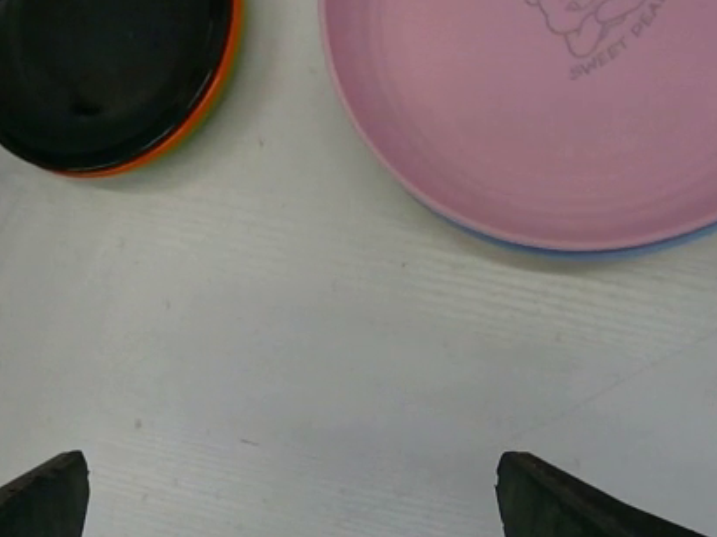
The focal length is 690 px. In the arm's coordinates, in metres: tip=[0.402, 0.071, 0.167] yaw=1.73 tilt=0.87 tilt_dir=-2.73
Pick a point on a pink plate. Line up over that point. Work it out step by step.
Pink plate: pixel (597, 96)
Spot straight below the gripper: (402, 408)
Offset right in the picture ≈ 0.083 m
Offset up in the picture ≈ 0.130 m
Picture right, in the arm's axes = (cos(yaw), sin(yaw)) = (cos(1.73), sin(1.73)) = (-0.159, 0.987)
Picture up, in the arm's axes = (-sin(yaw), cos(yaw)) = (-0.987, -0.159)
Move = offset right × picture right + offset up × picture up = 0.083 × (-0.159, 0.987) + 0.130 × (-0.987, -0.159) = (-0.142, 0.061) m
Goal = tip + move = (0.402, 0.071) + (-0.142, 0.061) = (0.260, 0.132) m
Length of the move = √((-0.142)² + 0.061²) = 0.155 m
Lined up to begin with (within 0.02 m)? 0.155 ≥ 0.02, so no
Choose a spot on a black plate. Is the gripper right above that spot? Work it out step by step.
Black plate: pixel (89, 44)
Spot straight below the gripper: (402, 408)
Offset right in the picture ≈ -0.150 m
Offset up in the picture ≈ 0.181 m
Picture right, in the arm's axes = (cos(yaw), sin(yaw)) = (cos(1.73), sin(1.73)) = (-0.159, 0.987)
Picture up, in the arm's axes = (-sin(yaw), cos(yaw)) = (-0.987, -0.159)
Move = offset right × picture right + offset up × picture up = -0.150 × (-0.159, 0.987) + 0.181 × (-0.987, -0.159) = (-0.155, -0.177) m
Goal = tip + move = (0.402, 0.071) + (-0.155, -0.177) = (0.247, -0.106) m
Length of the move = √((-0.155)² + (-0.177)²) = 0.235 m
Lined up (within 0.02 m)? 0.235 ≥ 0.02, so no
